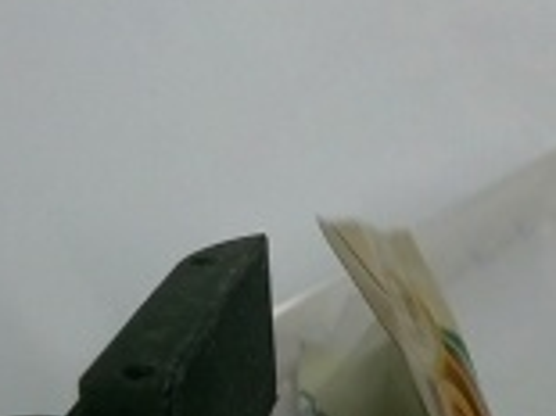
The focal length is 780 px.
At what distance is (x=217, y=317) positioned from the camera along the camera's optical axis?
83 millimetres

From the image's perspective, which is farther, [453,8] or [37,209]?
[453,8]

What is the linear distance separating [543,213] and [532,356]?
0.06 meters

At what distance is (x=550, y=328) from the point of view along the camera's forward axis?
0.987 ft

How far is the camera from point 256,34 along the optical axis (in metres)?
0.35

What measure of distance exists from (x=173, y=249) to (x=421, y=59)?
13.7cm

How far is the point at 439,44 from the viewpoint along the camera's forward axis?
1.150ft

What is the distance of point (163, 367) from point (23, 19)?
0.971ft

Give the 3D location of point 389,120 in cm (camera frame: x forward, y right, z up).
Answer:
(33.4, 4.8, 3.8)

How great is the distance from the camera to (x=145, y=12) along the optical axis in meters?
0.35

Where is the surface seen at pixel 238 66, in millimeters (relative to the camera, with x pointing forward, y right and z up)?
(339, -15, 59)

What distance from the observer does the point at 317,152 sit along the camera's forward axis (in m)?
0.33

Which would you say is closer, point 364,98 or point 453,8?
point 364,98

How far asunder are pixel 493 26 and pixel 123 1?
0.16 m

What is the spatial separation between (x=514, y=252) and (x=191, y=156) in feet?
0.45

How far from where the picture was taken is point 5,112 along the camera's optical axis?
0.32 meters

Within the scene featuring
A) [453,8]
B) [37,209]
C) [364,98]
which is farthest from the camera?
[453,8]

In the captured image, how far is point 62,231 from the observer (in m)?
0.31

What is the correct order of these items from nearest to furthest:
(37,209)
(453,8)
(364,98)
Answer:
1. (37,209)
2. (364,98)
3. (453,8)

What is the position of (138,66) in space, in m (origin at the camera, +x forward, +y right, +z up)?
(0.336, -0.054, 0.057)

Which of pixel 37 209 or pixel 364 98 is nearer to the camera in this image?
pixel 37 209

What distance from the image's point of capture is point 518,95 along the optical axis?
343 mm

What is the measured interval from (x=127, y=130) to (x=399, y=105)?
11.2cm
